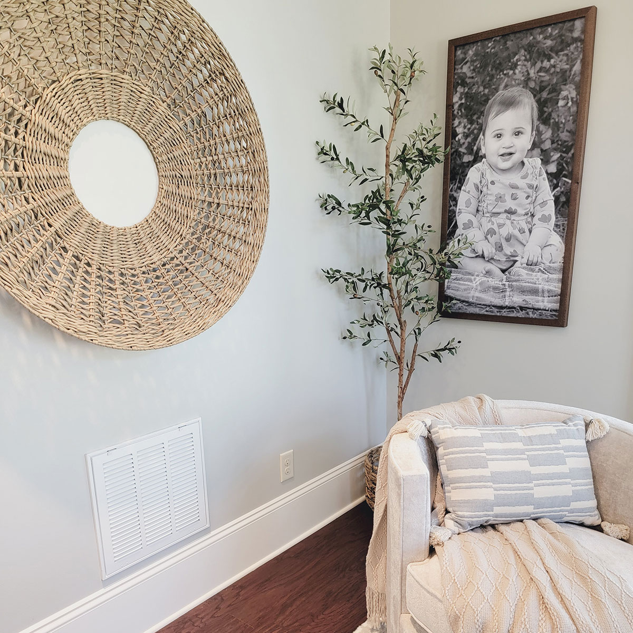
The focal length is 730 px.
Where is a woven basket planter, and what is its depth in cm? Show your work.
Pixel: (371, 475)
Endpoints: (369, 506), (373, 448)
Size in the image = sqrt((373 - 369)**2 + (506 - 448)**2) = 58 px
Physical size ~ 23.6 cm
Distance = focal length * physical size / size in the image = 730 * 23.6 / 58 = 297.0 cm
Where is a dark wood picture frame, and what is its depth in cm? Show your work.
Pixel: (467, 161)
Endpoints: (505, 320), (530, 21)
Size in the image = sqrt((530 - 505)**2 + (320 - 21)**2) = 300 px
Physical size ~ 111.4 cm
Distance = focal length * physical size / size in the image = 730 * 111.4 / 300 = 271.1 cm
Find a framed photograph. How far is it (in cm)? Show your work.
Pixel: (516, 165)
Endpoints: (500, 320), (531, 21)
Size in the image = sqrt((531 - 500)**2 + (320 - 21)**2) = 301 px
Physical size ~ 111.7 cm
Distance = focal length * physical size / size in the image = 730 * 111.7 / 301 = 270.9 cm
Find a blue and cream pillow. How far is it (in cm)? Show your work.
Pixel: (515, 473)
Endpoints: (440, 468), (592, 477)
Size in the image = sqrt((592 - 440)**2 + (477 - 468)**2) = 152 px
Physical size ~ 45.2 cm
Distance = focal length * physical size / size in the image = 730 * 45.2 / 152 = 217.1 cm
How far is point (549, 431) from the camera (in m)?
2.22
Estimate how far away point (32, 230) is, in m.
1.96
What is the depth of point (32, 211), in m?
1.96
